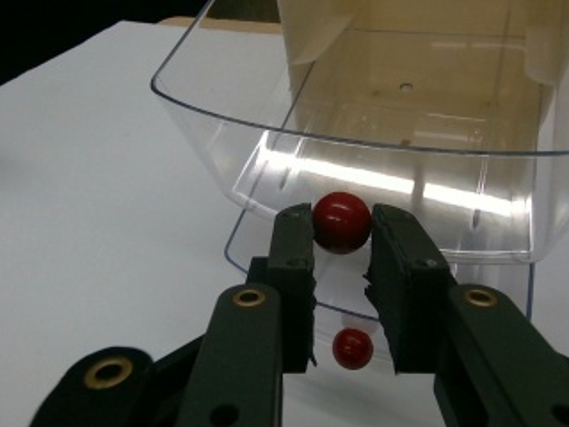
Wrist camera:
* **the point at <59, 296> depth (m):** 0.255
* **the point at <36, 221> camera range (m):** 0.314
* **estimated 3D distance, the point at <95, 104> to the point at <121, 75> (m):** 0.069
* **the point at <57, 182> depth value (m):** 0.349
